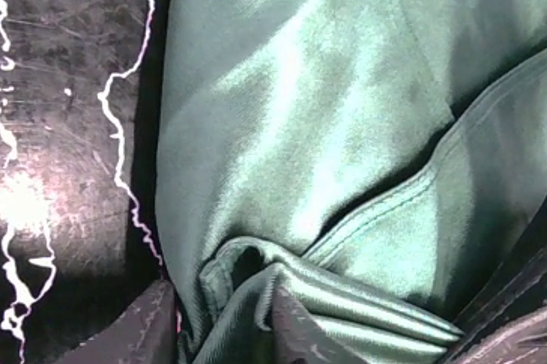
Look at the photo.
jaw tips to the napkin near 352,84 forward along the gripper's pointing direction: 6.3 centimeters
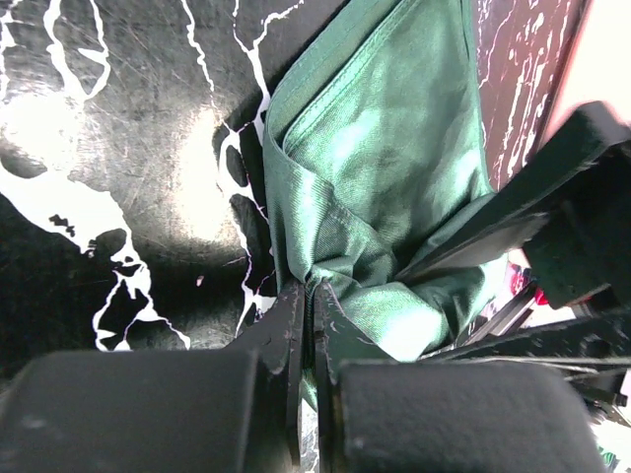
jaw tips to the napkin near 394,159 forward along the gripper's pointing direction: 7.2 centimeters
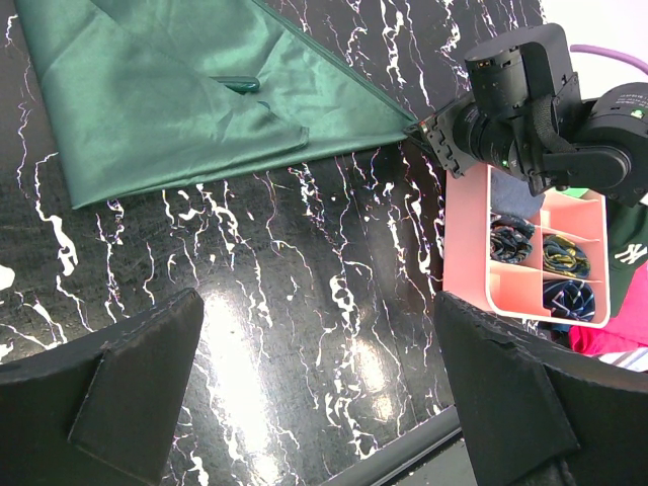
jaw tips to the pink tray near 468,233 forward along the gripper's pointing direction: 24.2 centimeters
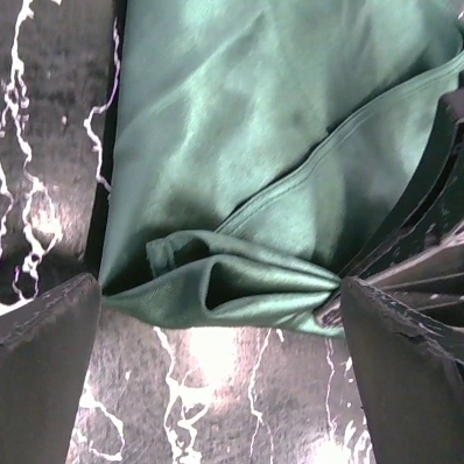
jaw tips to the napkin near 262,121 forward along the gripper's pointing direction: 9.7 centimeters
